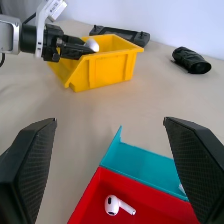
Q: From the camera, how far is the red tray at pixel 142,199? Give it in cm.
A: About 19.9 cm.
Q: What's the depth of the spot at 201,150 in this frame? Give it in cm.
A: About 7.0 cm.
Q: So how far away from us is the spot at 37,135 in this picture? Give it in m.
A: About 0.071 m.
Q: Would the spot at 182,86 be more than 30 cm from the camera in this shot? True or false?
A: True.
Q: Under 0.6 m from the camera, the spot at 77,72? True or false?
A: True.
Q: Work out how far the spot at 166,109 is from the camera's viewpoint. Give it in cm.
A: About 36.0 cm.
